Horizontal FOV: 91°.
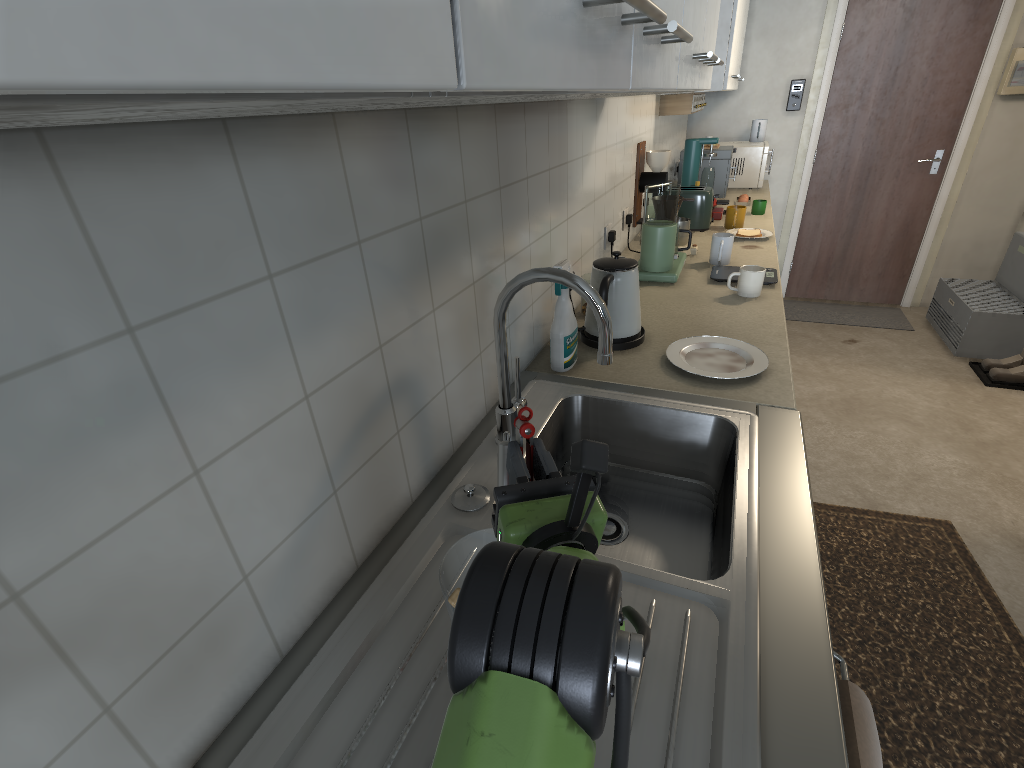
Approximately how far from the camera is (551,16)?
32.4cm

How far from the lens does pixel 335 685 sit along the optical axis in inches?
23.37

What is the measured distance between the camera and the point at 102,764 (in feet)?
1.455

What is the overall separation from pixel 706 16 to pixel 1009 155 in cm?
347.5

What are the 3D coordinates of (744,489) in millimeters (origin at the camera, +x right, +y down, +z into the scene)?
(393, 178, 843)

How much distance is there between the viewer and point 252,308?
0.518 metres

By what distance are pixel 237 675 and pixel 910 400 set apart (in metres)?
3.225

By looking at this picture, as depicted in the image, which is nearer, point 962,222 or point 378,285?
point 378,285

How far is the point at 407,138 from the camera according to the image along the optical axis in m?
0.712

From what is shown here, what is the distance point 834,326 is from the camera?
3.534 meters

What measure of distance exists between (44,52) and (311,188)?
1.682 feet

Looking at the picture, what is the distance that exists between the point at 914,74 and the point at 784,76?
29.38 inches

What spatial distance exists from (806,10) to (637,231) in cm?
222.3

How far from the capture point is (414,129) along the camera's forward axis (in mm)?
724

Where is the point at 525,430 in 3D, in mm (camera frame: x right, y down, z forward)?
(14, 47, 505)

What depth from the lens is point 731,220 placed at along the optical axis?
243.6cm

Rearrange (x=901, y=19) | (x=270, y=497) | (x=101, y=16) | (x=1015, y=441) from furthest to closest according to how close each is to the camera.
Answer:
(x=901, y=19)
(x=1015, y=441)
(x=270, y=497)
(x=101, y=16)

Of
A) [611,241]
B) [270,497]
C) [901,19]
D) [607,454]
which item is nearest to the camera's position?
[607,454]

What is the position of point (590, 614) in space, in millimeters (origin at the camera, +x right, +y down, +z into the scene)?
(29, 84, 182)

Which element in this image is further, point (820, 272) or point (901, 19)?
point (820, 272)

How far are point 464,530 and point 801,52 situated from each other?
13.346 ft

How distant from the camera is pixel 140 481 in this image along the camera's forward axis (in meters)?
0.439

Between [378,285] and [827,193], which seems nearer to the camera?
[378,285]
